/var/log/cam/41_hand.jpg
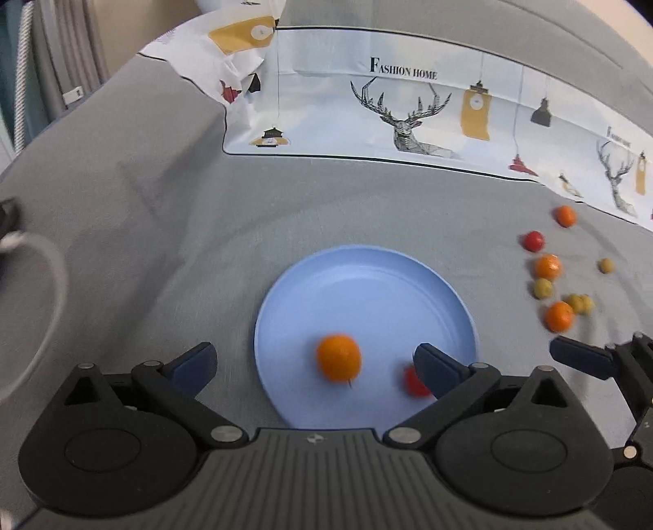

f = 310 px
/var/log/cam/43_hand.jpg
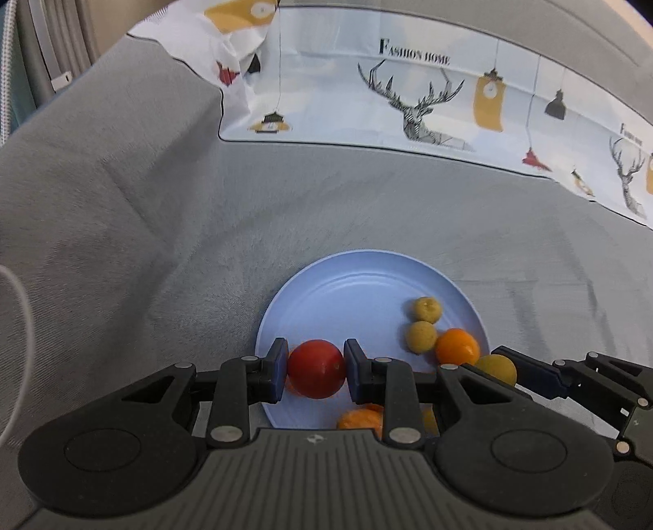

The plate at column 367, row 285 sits twenty-seven centimetres from the camera.
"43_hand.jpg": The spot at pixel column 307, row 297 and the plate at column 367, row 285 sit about six centimetres from each other.
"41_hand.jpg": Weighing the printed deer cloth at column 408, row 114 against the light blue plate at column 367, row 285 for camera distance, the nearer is the light blue plate.
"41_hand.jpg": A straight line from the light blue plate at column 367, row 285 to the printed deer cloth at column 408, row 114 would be forty centimetres long.
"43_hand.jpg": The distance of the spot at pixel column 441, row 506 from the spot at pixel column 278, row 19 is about fifty-five centimetres.
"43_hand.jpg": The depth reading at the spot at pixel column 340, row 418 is twenty centimetres.
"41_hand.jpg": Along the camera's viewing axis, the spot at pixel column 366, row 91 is forty-eight centimetres out.
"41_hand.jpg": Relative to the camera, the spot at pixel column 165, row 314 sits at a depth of twenty-six centimetres.
